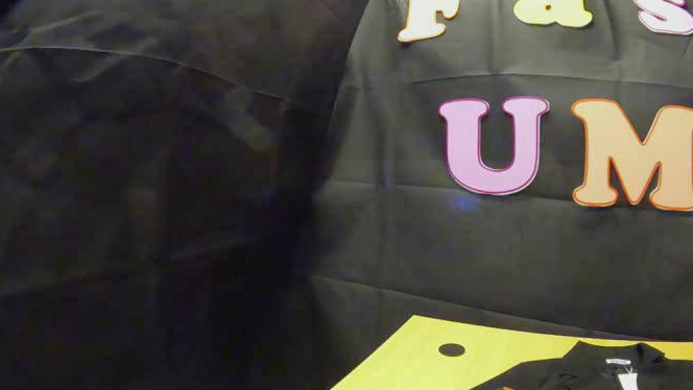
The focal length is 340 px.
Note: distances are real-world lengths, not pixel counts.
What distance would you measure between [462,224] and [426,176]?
193 millimetres

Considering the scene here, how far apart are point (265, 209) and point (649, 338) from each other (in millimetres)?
1021

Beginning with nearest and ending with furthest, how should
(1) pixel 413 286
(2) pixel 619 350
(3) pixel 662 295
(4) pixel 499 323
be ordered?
(2) pixel 619 350 → (3) pixel 662 295 → (4) pixel 499 323 → (1) pixel 413 286

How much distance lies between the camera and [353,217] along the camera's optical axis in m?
1.03

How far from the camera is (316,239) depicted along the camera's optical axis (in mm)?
1050

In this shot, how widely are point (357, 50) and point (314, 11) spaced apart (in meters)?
0.27

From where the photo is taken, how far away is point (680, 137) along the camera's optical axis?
1.560 feet

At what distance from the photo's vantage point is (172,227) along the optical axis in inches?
21.23

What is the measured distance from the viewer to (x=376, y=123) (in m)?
1.06

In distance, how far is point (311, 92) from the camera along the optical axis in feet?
3.09

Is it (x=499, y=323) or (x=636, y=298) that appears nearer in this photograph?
(x=636, y=298)

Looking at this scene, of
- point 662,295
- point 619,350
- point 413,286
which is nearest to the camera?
point 619,350

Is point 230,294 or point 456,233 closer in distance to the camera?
point 230,294

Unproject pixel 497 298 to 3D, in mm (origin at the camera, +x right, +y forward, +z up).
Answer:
(393, 766, -308)

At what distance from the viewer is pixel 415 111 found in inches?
38.59

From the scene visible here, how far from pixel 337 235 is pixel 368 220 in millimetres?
114

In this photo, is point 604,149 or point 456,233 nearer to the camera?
point 604,149

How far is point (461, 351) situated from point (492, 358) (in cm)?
5.9

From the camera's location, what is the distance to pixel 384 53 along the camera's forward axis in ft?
3.54

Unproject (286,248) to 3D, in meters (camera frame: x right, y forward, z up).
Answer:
(-0.169, 0.894, -0.163)

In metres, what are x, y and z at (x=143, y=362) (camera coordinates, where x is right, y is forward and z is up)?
(-0.377, 0.429, -0.301)

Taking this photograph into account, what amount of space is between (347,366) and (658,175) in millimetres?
1177

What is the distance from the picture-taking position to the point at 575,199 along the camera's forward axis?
66.3 cm
